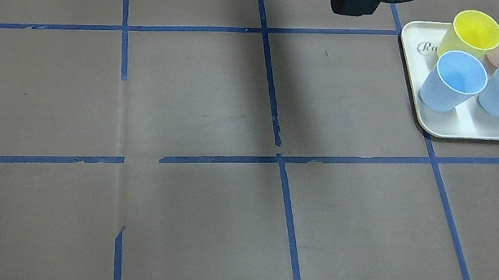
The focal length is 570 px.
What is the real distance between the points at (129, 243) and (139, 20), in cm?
38.0
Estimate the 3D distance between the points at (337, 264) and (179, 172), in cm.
25.6
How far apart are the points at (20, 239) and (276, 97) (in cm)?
44.5
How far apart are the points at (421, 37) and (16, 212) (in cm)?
72.6
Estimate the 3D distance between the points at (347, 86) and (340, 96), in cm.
2.3
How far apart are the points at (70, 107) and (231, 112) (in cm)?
25.4
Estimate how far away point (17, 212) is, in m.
0.80
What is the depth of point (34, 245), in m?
0.79
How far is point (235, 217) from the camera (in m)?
0.81
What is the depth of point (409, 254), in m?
0.80
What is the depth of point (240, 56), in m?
0.95
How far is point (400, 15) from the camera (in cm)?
101.0
